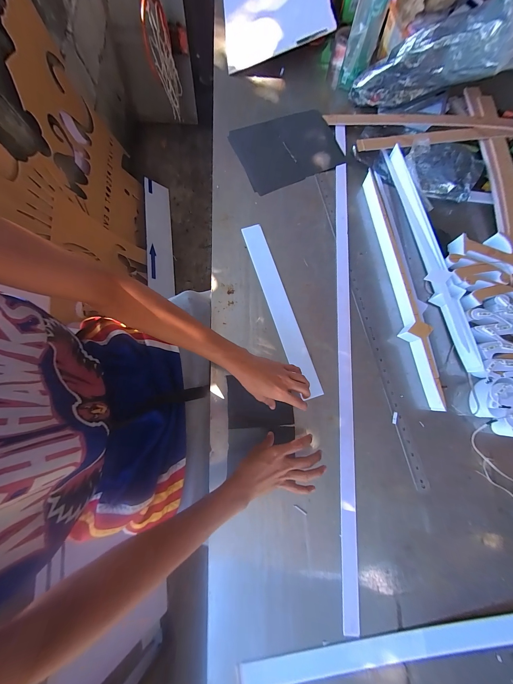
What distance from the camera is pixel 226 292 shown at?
573mm

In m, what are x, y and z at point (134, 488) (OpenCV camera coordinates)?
(-0.201, 0.240, 0.383)

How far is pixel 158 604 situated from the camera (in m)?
1.04

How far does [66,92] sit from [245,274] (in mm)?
1440

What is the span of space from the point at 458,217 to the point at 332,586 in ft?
3.04

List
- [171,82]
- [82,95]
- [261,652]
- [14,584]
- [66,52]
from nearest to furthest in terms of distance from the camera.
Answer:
[14,584]
[261,652]
[66,52]
[82,95]
[171,82]

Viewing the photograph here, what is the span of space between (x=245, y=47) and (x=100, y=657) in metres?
2.26

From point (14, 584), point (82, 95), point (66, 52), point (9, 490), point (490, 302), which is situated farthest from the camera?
point (82, 95)

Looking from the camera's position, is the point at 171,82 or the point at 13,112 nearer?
the point at 13,112

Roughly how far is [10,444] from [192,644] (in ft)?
5.00

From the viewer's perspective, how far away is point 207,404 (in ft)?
1.62

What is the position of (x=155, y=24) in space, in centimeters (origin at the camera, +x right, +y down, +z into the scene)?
(-58.0, -182.3, 134.5)

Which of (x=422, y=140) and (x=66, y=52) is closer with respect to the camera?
(x=422, y=140)

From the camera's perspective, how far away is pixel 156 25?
135.9 cm

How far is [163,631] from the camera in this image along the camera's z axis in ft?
3.55

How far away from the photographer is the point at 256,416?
1.643 ft

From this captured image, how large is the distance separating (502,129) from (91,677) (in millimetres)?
2148

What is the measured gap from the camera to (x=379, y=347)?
54.1cm

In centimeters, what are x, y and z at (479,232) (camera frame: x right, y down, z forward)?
(62.7, -30.8, 65.9)

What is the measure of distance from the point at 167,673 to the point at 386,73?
225.6cm

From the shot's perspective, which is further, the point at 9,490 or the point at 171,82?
the point at 171,82

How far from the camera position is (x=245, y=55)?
84.2 centimetres

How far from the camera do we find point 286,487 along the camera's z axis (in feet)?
1.36
